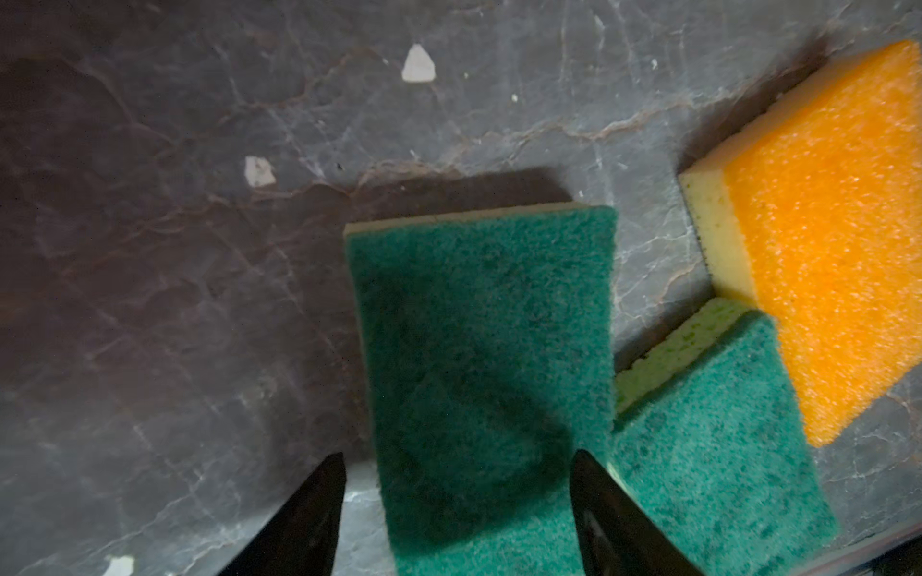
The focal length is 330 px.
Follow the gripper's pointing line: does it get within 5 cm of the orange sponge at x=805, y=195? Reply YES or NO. NO
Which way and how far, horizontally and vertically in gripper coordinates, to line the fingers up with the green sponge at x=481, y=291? Shift 0.7 cm right and 4.9 cm up.
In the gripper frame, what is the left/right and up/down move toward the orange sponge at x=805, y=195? Go 10.6 cm right and 6.7 cm up.
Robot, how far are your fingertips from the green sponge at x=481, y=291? 5.1 cm in a straight line.
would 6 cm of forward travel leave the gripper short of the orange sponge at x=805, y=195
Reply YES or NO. NO
